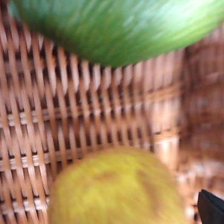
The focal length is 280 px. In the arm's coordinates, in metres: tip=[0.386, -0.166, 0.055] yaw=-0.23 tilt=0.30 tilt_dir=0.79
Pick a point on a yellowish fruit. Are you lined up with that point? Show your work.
Yellowish fruit: pixel (120, 221)
Going straight down, the gripper lands at: (98, 199)
Error right in the picture ~ 0.002 m
Error up in the picture ~ 0.003 m
Picture right, in the arm's axes = (cos(yaw), sin(yaw)) = (cos(-0.23), sin(-0.23)) = (0.974, -0.228)
Picture up, in the arm's axes = (-sin(yaw), cos(yaw)) = (0.228, 0.974)
Move = error right * picture right + error up * picture up = 0.002 * (0.974, -0.228) + 0.003 * (0.228, 0.974) = (0.003, 0.002) m
Goal = tip + move = (0.386, -0.166) + (0.003, 0.002) = (0.389, -0.164) m
Distance to move = sqrt(0.003**2 + 0.002**2) = 0.004 m
Lined up (within 0.02 m)? 0.004 < 0.02, so yes
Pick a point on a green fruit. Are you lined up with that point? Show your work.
Green fruit: pixel (125, 19)
Going straight down, the gripper lands at: (98, 199)
Error right in the picture ~ 0.004 m
Error up in the picture ~ 0.070 m
Picture right, in the arm's axes = (cos(yaw), sin(yaw)) = (cos(-0.23), sin(-0.23)) = (0.974, -0.228)
Picture up, in the arm's axes = (-sin(yaw), cos(yaw)) = (0.228, 0.974)
Move = error right * picture right + error up * picture up = 0.004 * (0.974, -0.228) + 0.070 * (0.228, 0.974) = (0.020, 0.067) m
Goal = tip + move = (0.386, -0.166) + (0.020, 0.067) = (0.406, -0.099) m
Distance to move = sqrt(0.020**2 + 0.067**2) = 0.070 m
Lined up (within 0.02 m)? 0.070 >= 0.02, so no
